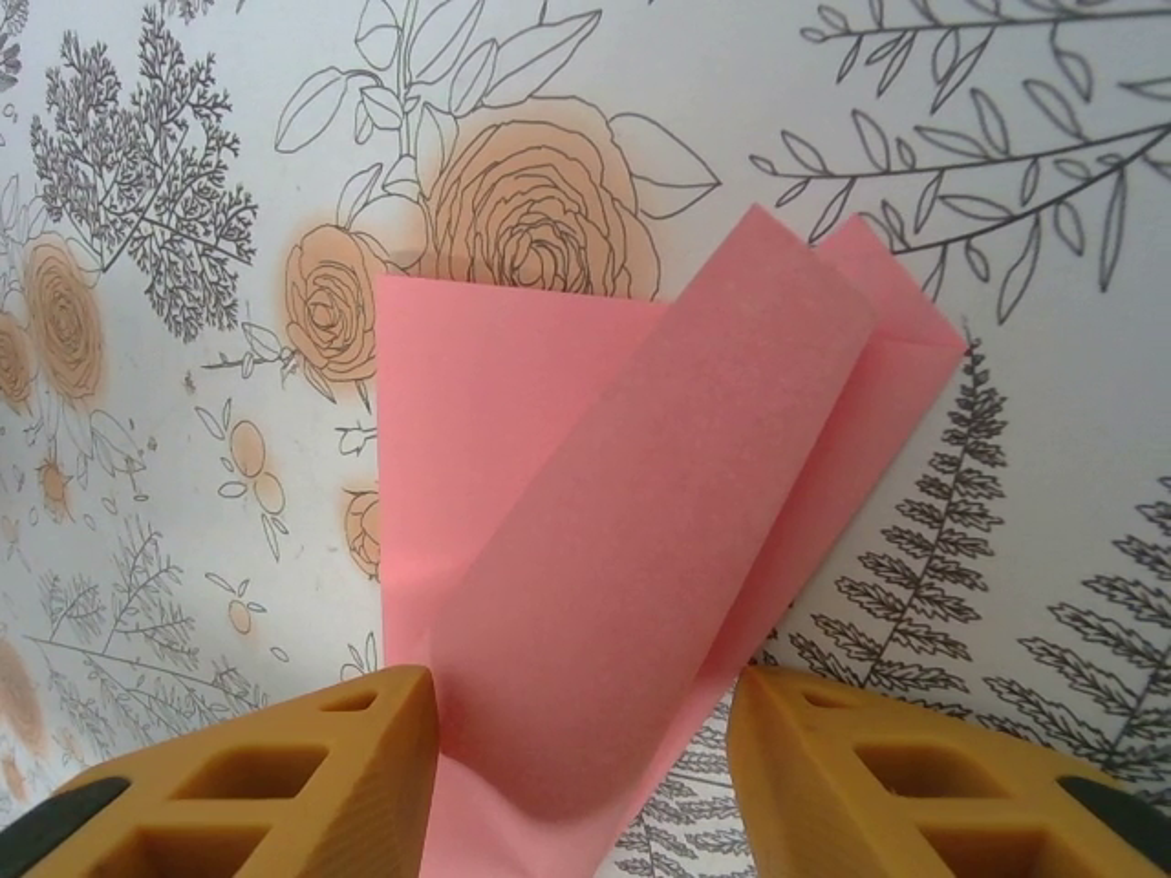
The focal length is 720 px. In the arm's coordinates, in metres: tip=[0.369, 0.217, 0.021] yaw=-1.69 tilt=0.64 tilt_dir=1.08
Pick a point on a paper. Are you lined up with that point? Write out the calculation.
Paper: at (623, 549)
Going straight down, the gripper lands at: (591, 700)
Offset right in the image ~ 0.005 m
Offset up in the image ~ 0.023 m
Image right, in the arm's axes = (cos(yaw), sin(yaw)) = (cos(-1.69), sin(-1.69)) = (-0.119, -0.993)
Image up, in the arm's axes = (-sin(yaw), cos(yaw)) = (0.993, -0.119)
Move = offset right * image right + offset up * image up = 0.005 * (-0.119, -0.993) + 0.023 * (0.993, -0.119) = (0.022, -0.008) m
Target = tip + move = (0.369, 0.217) + (0.022, -0.008) = (0.391, 0.209) m
Length of the move = sqrt(0.022**2 + (-0.008)**2) = 0.023 m
Lined up (within 0.02 m)? 0.023 >= 0.02, so no
